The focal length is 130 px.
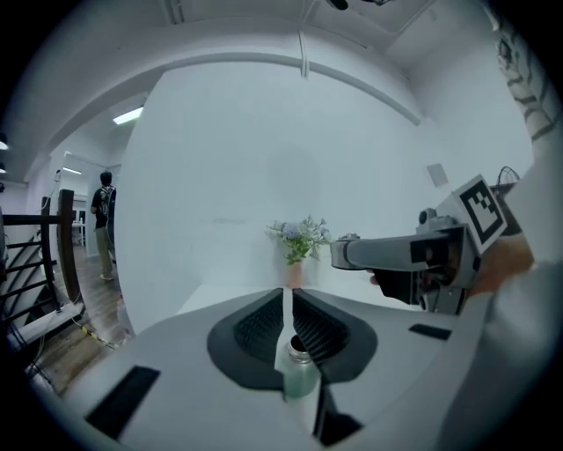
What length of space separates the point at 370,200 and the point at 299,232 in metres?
0.512

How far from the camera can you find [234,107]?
0.535 meters

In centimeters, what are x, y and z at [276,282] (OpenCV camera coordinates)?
(-3.0, 26.6, 58.2)

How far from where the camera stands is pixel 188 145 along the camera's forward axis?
506mm

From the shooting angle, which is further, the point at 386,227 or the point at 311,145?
the point at 386,227

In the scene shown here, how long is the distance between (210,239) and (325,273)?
1.851 feet

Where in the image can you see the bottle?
(300, 370)

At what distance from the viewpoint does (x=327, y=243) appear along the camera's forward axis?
49.5cm

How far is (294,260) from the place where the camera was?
51.8cm

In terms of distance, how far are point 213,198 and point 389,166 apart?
40.95 inches

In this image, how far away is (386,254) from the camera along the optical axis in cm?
10.1

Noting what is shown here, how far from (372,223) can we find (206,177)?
87.7 centimetres

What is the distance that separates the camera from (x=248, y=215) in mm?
560

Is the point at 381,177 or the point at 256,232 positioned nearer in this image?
the point at 256,232

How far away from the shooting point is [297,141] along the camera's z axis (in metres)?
0.590

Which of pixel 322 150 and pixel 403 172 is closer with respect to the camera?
pixel 322 150

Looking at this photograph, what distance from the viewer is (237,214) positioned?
553 mm

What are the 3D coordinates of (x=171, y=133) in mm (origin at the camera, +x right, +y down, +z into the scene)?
(-574, -471, 485)
